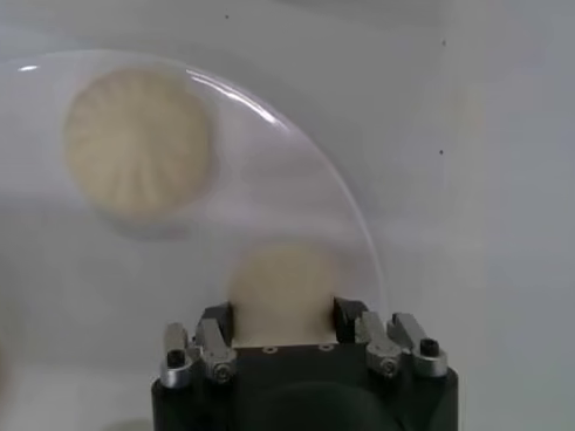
**What's the camera depth reading for the spot at (381, 59)? Reply in plain English.**
The camera is 305 mm from the spot at (381, 59).

**Find the distance between the spot at (429, 114) and the camera. Reply in plain English.**
Estimated at 312 mm.

**Give me the depth of the spot at (508, 171). Reply in plain English.**
329 mm from the camera.

**If I'm looking through this camera, how far away is the spot at (465, 109)? Reply in plain English.**
323 mm.

**How far is the spot at (429, 114) located from the spot at (508, 171)? Reply in plain English.**
That's roughly 85 mm.

**In the actual world, the spot at (391, 25) is how far from the spot at (401, 226)? Reply in plain English.**
Roughly 161 mm.

**How far does the camera sit from the spot at (401, 226)? Reply in plain English.**
It's 290 mm away.

**I'd like the distance from the camera to the spot at (391, 25). Reply in plain English.**
About 313 mm from the camera.

